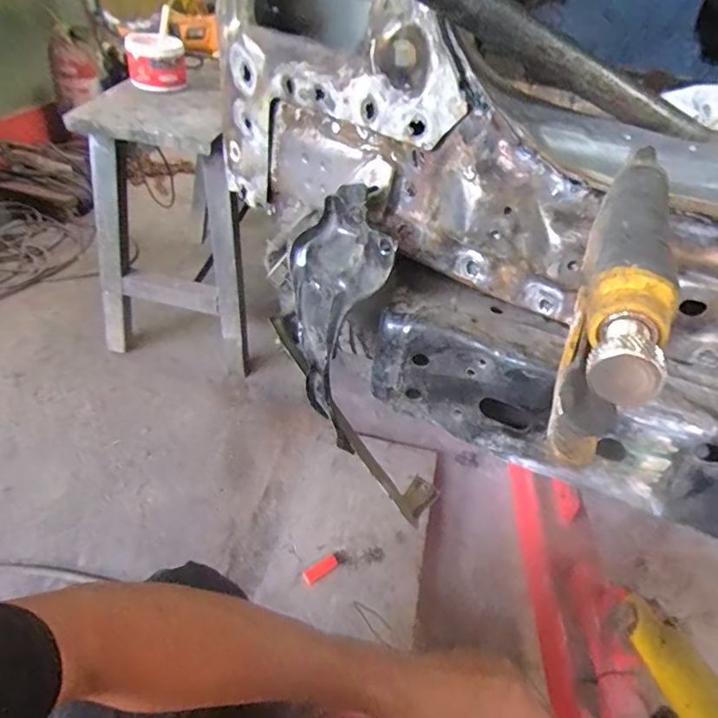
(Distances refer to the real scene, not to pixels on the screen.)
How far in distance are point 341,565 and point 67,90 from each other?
5.953 feet

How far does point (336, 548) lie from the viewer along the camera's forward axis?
3.111ft

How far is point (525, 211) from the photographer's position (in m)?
0.337

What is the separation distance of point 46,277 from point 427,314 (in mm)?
1432

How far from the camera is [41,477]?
102.6 centimetres

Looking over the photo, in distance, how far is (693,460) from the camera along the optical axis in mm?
356

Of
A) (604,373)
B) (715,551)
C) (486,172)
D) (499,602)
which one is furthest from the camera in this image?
(715,551)

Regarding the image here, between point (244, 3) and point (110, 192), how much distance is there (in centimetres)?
73.4

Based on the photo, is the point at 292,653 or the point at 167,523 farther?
the point at 167,523

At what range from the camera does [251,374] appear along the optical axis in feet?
4.261

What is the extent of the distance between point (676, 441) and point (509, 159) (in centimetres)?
23.1

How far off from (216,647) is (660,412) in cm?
36.0

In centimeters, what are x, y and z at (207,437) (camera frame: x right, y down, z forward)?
(-34.3, 17.8, 112.6)

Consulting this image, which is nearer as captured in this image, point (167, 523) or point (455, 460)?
point (167, 523)

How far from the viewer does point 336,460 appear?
3.582 feet

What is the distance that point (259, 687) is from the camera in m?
0.360

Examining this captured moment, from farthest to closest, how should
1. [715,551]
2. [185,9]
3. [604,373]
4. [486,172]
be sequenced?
1. [185,9]
2. [715,551]
3. [486,172]
4. [604,373]

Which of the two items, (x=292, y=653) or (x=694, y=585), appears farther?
(x=694, y=585)

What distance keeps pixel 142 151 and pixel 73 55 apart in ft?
1.366

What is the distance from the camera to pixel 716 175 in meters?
0.308

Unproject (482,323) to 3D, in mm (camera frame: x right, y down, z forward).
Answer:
(100, -29, 404)

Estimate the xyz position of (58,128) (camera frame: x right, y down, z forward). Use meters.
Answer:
(-1.038, -0.796, 1.718)

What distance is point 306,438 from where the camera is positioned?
1176 mm
